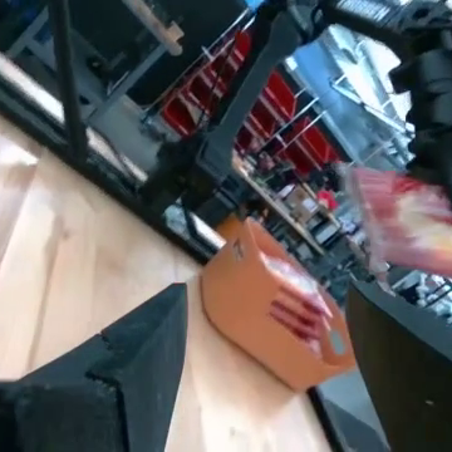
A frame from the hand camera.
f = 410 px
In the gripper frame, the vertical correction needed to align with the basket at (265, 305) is 22.7 centimetres down.
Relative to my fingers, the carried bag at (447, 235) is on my right.
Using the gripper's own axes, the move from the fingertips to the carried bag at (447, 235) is 16.1 centimetres right, 6.0 centimetres down and 19.6 centimetres forward.
